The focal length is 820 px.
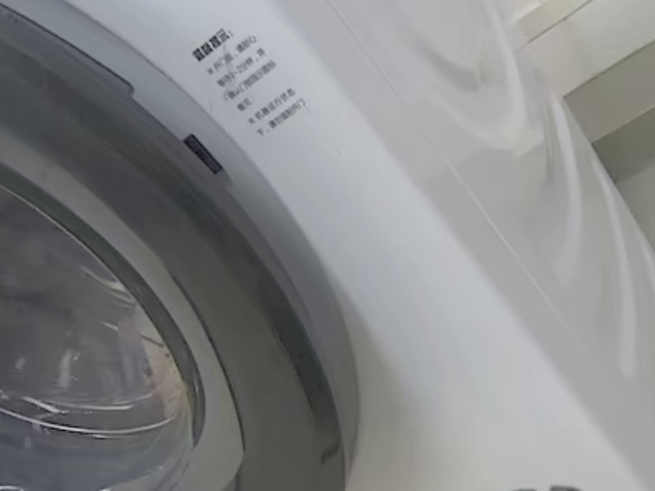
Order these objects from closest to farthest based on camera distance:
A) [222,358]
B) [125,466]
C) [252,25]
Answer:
[252,25] → [222,358] → [125,466]

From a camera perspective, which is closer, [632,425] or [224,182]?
[224,182]

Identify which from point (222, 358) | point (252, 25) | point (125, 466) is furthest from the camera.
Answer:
point (125, 466)

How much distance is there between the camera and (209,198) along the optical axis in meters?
0.38

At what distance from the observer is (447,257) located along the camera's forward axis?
1.339 feet

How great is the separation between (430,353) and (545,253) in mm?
109

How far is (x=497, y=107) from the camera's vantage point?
1.803 feet

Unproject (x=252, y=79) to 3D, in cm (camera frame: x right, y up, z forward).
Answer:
(-3.0, 7.1, 38.5)

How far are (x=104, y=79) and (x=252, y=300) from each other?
10.8 cm

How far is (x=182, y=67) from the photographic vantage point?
1.282 ft

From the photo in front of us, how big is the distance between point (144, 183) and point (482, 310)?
0.554ft

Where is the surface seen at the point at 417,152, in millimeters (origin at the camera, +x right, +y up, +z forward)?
(44, 45, 411)

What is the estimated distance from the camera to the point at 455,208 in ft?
1.36

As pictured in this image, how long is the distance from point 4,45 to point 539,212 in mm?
304

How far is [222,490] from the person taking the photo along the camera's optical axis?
1.605ft

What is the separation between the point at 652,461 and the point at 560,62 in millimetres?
854

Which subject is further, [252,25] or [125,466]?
[125,466]

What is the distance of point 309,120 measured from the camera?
38.9cm

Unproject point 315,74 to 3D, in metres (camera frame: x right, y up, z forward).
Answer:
(-0.003, 0.073, 0.378)

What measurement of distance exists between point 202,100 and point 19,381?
0.972 ft

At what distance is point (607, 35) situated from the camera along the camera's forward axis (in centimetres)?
118.3

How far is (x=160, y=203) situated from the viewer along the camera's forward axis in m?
0.38
